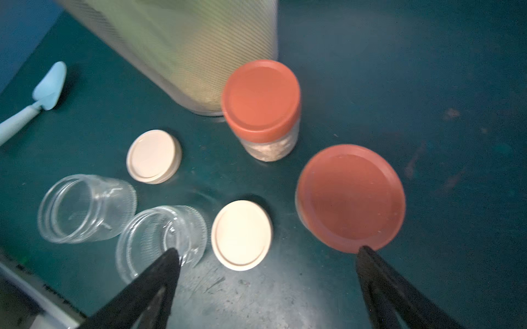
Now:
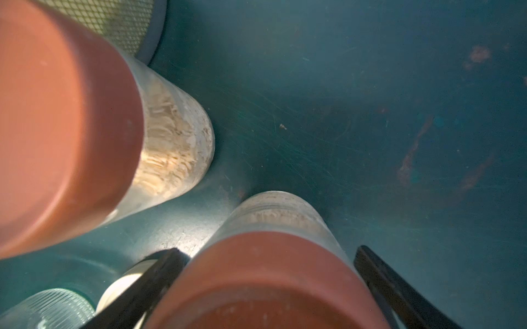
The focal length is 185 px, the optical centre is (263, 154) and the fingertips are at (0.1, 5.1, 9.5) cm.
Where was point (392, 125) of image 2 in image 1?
[401, 143]
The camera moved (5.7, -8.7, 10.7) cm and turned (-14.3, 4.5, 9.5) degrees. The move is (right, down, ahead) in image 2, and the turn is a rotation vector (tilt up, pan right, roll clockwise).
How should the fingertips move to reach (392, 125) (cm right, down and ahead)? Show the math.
Match in image 1: (401, 143)
Lens distortion: small
With the camera's turn undone = (401, 143) rotated by (14.3, -4.5, -9.5) degrees = (380, 75)
Disparity in y = 75 - 125 = -50 px
Pixels from centre = 75 - 154 = -79 px
Depth = (focal length * move down - pixels from centre * move ahead) / disparity = (185 * (-8.7) - (-79) * 10.7) / (-50) = (-1609.5 - (-845.3)) / (-50) = -764.2 / (-50) = 15.3 cm
Right of the camera ≈ 10.6 cm
Down from the camera ≈ -2.2 cm
From the fingertips = (right, down, depth) - fingertips = (10.6, -2.2, 15.3) - (0.1, 5.1, 9.5) = (10.5, -7.3, 5.8) cm
If I closed now, would that point be between the fingertips? no
